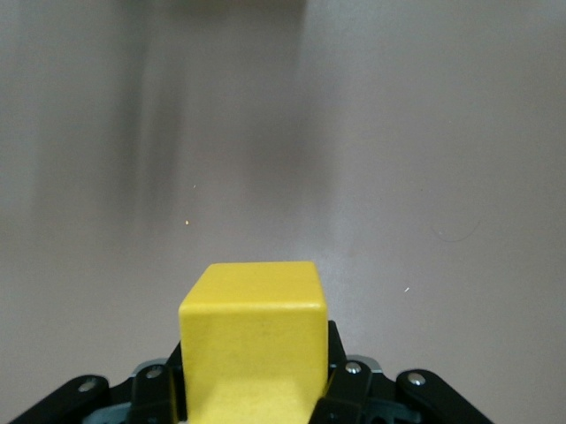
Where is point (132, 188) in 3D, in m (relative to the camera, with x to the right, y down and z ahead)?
(-0.185, -0.030, 0.411)

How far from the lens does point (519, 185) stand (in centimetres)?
39.6

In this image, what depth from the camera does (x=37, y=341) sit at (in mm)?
424

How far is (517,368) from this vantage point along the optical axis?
40.6 cm

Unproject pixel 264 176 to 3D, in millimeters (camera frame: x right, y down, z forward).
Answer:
(-24, -44, 406)

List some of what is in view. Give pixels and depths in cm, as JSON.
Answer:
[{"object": "small bright yellow block", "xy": [254, 344], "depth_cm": 11.6}]

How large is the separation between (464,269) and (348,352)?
0.557 feet

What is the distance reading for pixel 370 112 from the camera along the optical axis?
39.9 centimetres

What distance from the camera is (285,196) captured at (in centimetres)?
40.7

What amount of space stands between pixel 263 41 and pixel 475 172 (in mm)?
292

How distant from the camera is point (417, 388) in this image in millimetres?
101

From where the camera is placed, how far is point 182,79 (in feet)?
1.324

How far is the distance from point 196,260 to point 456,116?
35.1cm

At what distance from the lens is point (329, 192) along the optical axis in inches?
15.94

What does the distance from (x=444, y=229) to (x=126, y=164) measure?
387mm
